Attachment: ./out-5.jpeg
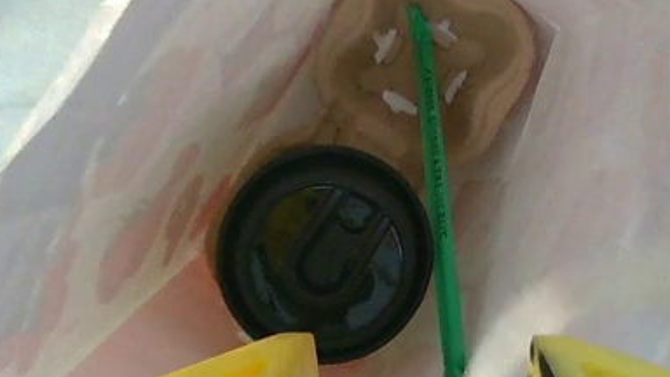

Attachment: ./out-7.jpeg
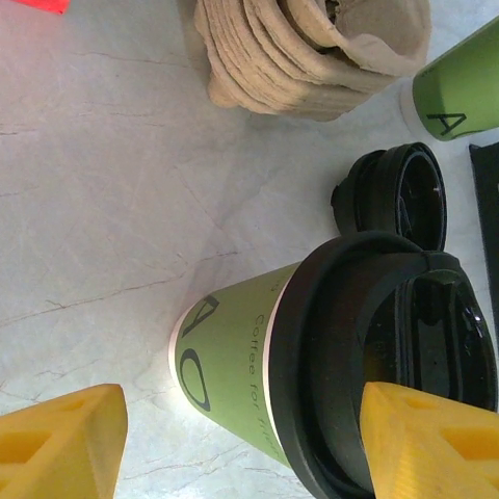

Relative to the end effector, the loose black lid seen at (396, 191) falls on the right.
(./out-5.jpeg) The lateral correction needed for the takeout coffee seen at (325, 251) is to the left.
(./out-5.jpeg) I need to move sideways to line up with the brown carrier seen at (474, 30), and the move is 31 mm right.
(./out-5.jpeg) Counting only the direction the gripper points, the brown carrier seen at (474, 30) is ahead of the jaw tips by 297 mm.
